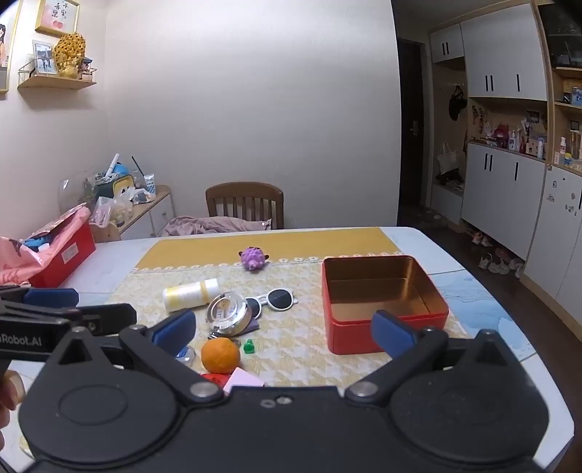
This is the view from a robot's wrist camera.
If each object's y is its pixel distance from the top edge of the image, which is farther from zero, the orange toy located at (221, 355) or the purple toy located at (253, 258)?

the orange toy

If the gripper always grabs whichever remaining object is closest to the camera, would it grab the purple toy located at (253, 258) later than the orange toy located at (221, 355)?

yes

